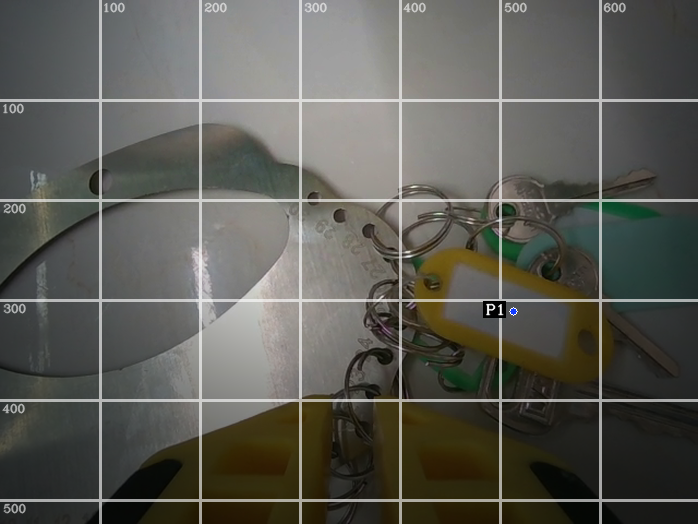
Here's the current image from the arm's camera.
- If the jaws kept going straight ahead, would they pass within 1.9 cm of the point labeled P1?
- No
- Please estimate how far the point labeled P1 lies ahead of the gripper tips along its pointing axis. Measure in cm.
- About 1.3 cm
